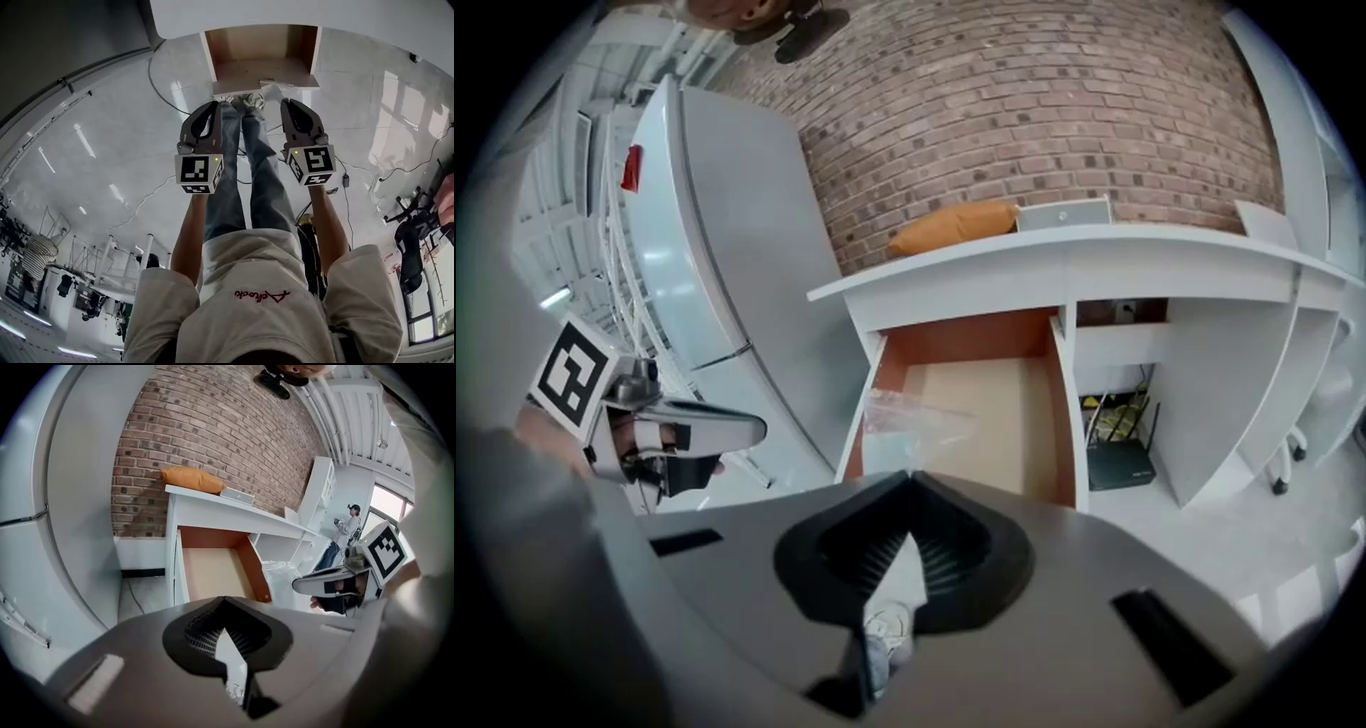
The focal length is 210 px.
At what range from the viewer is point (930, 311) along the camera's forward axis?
29.7 centimetres

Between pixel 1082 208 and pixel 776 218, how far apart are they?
857mm

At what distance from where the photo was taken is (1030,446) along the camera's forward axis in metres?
0.296

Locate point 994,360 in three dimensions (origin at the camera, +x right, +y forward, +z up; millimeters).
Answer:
(157, 402, 9)

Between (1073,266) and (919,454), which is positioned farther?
(1073,266)

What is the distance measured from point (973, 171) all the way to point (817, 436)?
1.018m

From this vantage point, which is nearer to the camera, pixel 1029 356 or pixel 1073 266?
pixel 1073 266

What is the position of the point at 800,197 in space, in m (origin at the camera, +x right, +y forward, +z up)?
(-0.408, 0.613, 0.611)

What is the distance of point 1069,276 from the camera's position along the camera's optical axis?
209 mm

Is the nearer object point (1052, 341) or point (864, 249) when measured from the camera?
point (1052, 341)

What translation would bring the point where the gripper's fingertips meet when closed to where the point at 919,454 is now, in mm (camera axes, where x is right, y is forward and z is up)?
(11, 5, 5)

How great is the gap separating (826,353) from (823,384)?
112 mm

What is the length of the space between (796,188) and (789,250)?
27.4 centimetres

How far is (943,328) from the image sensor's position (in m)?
0.364

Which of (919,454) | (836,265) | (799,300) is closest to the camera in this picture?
(919,454)

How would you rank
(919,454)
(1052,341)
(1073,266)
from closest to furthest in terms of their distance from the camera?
1. (919,454)
2. (1073,266)
3. (1052,341)

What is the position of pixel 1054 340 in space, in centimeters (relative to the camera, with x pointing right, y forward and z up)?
(19.8, 26.7, 3.4)

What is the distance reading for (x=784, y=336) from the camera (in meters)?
0.564

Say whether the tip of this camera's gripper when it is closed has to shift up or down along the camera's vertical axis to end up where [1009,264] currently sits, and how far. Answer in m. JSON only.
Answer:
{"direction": "up", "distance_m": 0.170}

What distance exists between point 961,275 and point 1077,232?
13.6 cm

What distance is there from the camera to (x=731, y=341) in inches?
16.12

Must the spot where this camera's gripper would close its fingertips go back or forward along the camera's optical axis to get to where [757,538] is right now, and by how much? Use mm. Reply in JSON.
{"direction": "back", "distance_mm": 66}

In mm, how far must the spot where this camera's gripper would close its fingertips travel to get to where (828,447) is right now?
679

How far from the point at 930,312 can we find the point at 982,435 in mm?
213

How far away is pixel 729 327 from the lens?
1.334 ft

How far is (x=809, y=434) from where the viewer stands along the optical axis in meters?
0.608

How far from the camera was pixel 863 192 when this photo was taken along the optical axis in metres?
0.693
